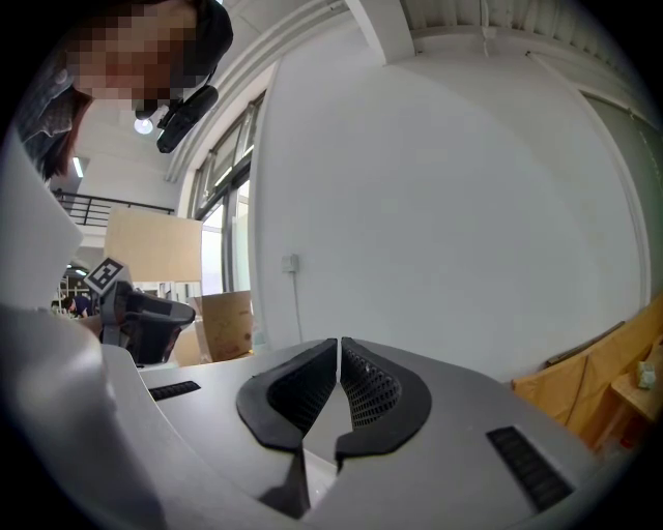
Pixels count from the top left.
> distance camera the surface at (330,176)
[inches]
roughly 26.9 in
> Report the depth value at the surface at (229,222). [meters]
roughly 1.705 m
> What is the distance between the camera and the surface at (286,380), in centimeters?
roughly 6.3 cm
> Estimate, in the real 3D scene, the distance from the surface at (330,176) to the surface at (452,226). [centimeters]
roughly 55.6 cm
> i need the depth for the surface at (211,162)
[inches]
roughly 105.3 in
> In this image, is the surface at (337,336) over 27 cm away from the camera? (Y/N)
Y
